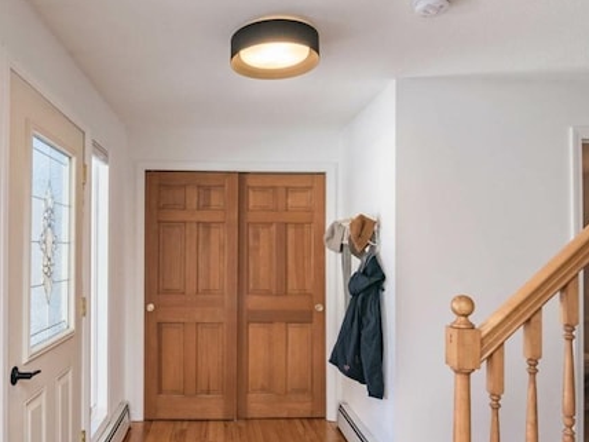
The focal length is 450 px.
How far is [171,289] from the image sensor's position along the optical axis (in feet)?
11.5

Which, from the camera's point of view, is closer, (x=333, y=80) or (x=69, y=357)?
(x=69, y=357)

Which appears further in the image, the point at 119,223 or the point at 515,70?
the point at 119,223

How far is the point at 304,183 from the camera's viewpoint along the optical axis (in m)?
3.71

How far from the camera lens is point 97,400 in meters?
2.84

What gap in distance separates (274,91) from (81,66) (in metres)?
1.12

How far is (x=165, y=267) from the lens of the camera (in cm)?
350

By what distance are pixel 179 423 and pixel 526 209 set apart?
2.82 m

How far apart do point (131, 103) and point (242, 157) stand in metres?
1.00

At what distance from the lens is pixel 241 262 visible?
3.61m

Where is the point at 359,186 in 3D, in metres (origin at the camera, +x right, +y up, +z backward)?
(0.45, 0.24, -3.25)

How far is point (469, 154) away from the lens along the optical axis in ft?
8.79

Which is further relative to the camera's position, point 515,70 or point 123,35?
point 515,70

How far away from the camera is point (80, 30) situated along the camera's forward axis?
191cm

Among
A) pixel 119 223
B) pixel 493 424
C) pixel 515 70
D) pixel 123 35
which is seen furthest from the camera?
pixel 119 223

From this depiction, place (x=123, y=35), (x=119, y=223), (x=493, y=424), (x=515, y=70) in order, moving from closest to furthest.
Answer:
(x=493, y=424) < (x=123, y=35) < (x=515, y=70) < (x=119, y=223)

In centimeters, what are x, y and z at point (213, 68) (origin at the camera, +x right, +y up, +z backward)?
(-44, 81, -239)

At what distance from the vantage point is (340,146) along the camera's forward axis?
3730mm

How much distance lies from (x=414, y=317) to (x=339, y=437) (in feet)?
4.25

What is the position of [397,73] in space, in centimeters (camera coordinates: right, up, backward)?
(55, 81, -259)

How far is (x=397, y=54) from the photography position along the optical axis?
2.33m

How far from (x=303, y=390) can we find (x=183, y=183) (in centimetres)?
194

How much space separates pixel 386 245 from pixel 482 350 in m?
1.30
